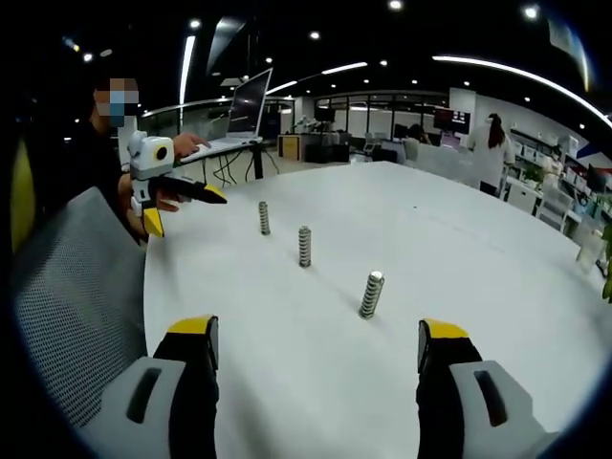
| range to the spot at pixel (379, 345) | 16.6 centimetres |
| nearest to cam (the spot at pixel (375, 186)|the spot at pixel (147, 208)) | the spot at pixel (147, 208) |
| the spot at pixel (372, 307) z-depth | 19.0 centimetres |
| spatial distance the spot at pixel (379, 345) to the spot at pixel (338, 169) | 77.5 centimetres |
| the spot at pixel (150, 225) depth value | 20.7 centimetres |
